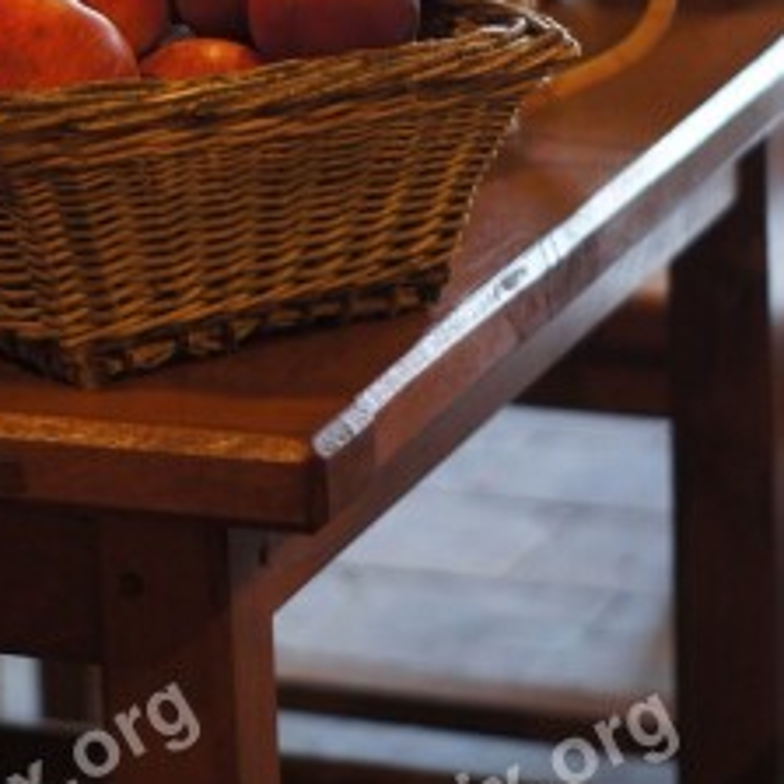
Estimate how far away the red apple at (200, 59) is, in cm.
196.0
